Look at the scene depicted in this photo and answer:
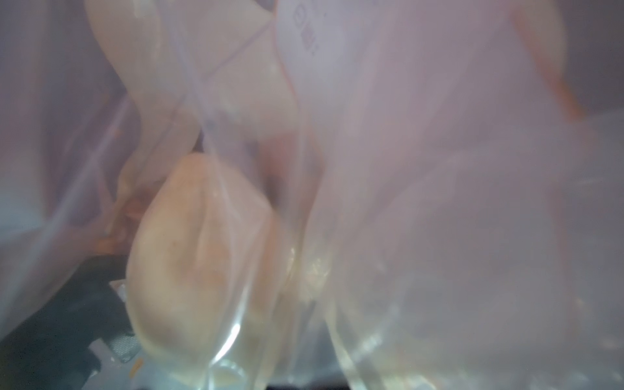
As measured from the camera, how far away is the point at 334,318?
105 millimetres

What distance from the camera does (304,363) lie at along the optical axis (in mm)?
70

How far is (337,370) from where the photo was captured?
0.326 ft

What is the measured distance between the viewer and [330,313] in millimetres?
105
